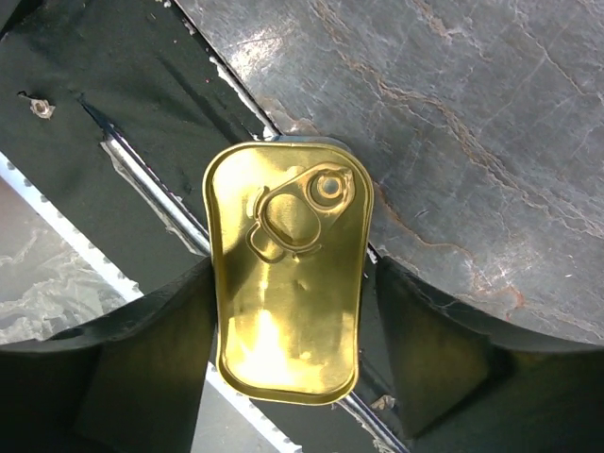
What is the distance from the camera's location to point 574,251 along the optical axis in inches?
6.36

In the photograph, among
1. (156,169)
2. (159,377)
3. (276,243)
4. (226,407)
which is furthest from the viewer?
(226,407)

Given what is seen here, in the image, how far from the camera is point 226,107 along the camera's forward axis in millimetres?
161

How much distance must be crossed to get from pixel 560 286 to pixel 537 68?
9.7 cm

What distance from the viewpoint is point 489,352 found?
0.201 feet

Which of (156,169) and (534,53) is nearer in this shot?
(534,53)

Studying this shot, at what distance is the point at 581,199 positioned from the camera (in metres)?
0.15

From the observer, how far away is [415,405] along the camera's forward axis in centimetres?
10.0

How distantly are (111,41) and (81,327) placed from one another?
131 millimetres

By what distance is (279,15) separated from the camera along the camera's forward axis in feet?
0.48

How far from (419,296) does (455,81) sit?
0.09 metres

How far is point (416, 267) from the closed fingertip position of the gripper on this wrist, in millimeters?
62

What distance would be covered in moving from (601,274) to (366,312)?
107mm

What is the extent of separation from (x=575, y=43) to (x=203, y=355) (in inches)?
6.81

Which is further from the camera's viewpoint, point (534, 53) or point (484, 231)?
point (484, 231)

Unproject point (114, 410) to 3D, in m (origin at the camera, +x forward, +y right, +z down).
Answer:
(0.066, -0.034, 0.033)

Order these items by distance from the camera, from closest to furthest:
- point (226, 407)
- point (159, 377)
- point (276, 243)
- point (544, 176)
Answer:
1. point (159, 377)
2. point (276, 243)
3. point (544, 176)
4. point (226, 407)

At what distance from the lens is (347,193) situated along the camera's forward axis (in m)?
0.12

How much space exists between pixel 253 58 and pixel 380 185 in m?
0.08

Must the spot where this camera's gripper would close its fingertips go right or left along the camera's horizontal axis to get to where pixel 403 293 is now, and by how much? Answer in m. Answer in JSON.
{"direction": "right", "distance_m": 0.032}

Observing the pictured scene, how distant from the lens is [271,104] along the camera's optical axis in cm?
15.8

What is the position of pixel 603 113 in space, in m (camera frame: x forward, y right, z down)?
(0.141, 0.116, -0.044)

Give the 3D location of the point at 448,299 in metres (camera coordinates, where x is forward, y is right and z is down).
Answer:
(0.099, 0.040, 0.019)

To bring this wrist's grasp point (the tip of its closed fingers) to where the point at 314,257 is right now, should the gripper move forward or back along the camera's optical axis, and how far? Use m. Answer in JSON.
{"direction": "back", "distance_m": 0.025}

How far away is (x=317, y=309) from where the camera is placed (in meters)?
0.13

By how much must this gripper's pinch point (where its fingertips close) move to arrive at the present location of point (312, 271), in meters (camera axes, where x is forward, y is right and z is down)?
(-0.023, 0.006, -0.002)

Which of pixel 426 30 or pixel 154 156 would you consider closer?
pixel 426 30
